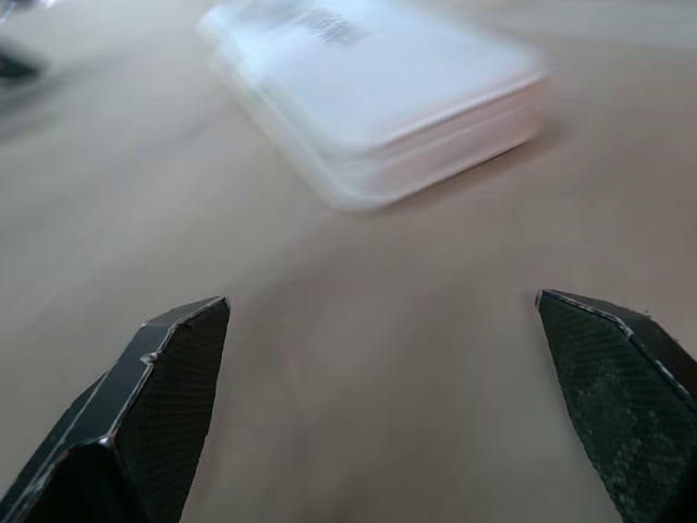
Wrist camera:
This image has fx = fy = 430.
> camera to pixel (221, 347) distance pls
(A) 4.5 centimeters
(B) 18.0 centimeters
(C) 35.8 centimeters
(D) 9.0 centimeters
(D)
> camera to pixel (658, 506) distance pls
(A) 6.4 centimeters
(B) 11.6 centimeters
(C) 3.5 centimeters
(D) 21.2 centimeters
(A)
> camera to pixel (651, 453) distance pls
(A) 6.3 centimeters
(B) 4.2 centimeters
(A)
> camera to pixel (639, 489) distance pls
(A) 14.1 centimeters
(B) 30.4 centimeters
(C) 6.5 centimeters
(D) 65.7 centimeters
(C)
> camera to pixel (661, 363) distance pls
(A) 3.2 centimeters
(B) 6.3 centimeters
(B)
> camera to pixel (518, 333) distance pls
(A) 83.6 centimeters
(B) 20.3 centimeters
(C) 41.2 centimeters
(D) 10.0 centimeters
(D)
